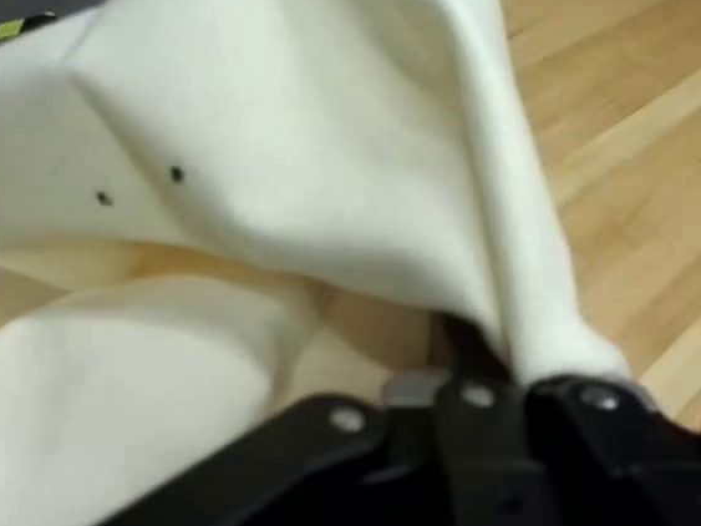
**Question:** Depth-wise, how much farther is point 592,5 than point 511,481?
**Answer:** 28.1 inches.

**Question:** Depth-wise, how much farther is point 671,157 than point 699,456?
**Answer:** 22.2 inches.

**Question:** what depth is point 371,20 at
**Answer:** 5.9 inches.

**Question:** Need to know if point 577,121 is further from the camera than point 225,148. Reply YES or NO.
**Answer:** YES.

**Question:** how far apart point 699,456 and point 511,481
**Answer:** 1.0 inches.

